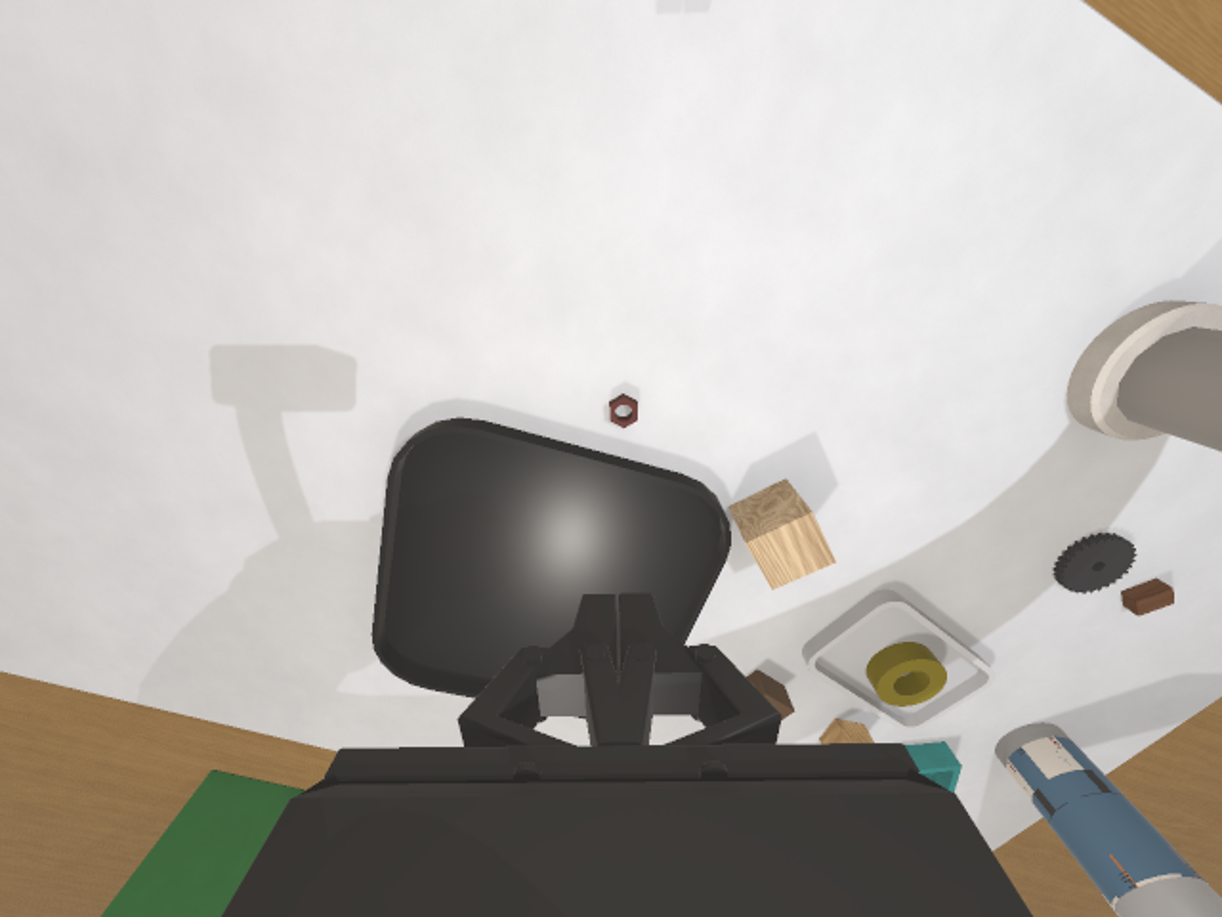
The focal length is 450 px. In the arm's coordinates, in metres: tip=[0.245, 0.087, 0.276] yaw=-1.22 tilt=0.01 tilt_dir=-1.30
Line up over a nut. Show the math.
Nut: at (623, 419)
Going straight down, the gripper lands at: (611, 407)
Offset right in the picture ≈ 0.008 m
Offset up in the picture ≈ -0.010 m
Picture right, in the arm's axes = (cos(yaw), sin(yaw)) = (cos(-1.22), sin(-1.22)) = (0.344, -0.939)
Picture up, in the arm's axes = (-sin(yaw), cos(yaw)) = (0.939, 0.344)
Move = offset right × picture right + offset up × picture up = 0.008 × (0.344, -0.939) + (-0.010) × (0.939, 0.344) = (-0.007, -0.011) m
Target = tip + move = (0.245, 0.087) + (-0.007, -0.011) = (0.238, 0.076) m
Distance to move = √((-0.007)² + (-0.011)²) = 0.013 m
Already lined up (within 0.02 m)? 0.013 < 0.02, so yes
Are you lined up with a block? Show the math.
Block: at (781, 533)
Going straight down, the gripper lands at: (611, 407)
Offset right in the picture ≈ 0.114 m
Offset up in the picture ≈ -0.079 m
Picture right, in the arm's axes = (cos(yaw), sin(yaw)) = (cos(-1.22), sin(-1.22)) = (0.344, -0.939)
Picture up, in the arm's axes = (-sin(yaw), cos(yaw)) = (0.939, 0.344)
Move = offset right × picture right + offset up × picture up = 0.114 × (0.344, -0.939) + (-0.079) × (0.939, 0.344) = (-0.035, -0.134) m
Target = tip + move = (0.245, 0.087) + (-0.035, -0.134) = (0.210, -0.047) m
Distance to move = √((-0.035)² + (-0.134)²) = 0.138 m
Lined up (within 0.02 m)? 0.138 ≥ 0.02, so no
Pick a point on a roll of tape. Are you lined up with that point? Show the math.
Roll of tape: at (909, 684)
Going straight down, the gripper lands at: (611, 407)
Offset right in the picture ≈ 0.275 m
Offset up in the picture ≈ -0.276 m
Picture right, in the arm's axes = (cos(yaw), sin(yaw)) = (cos(-1.22), sin(-1.22)) = (0.344, -0.939)
Picture up, in the arm's axes = (-sin(yaw), cos(yaw)) = (0.939, 0.344)
Move = offset right × picture right + offset up × picture up = 0.275 × (0.344, -0.939) + (-0.276) × (0.939, 0.344) = (-0.165, -0.353) m
Target = tip + move = (0.245, 0.087) + (-0.165, -0.353) = (0.080, -0.266) m
Distance to move = √((-0.165)² + (-0.353)²) = 0.390 m
Lined up (within 0.02 m)? 0.390 ≥ 0.02, so no
